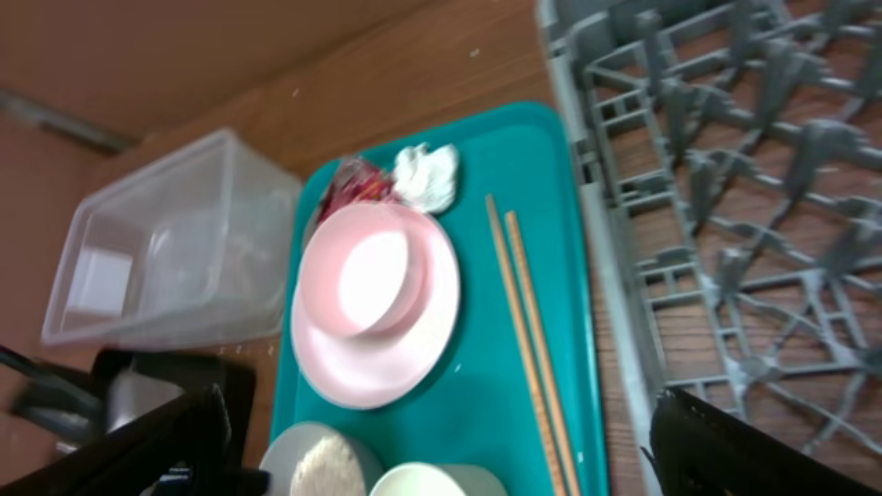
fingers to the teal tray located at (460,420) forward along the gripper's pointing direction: 0.19 m
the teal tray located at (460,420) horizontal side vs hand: right
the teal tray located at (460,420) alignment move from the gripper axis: right: 0.02 m, down: 0.20 m
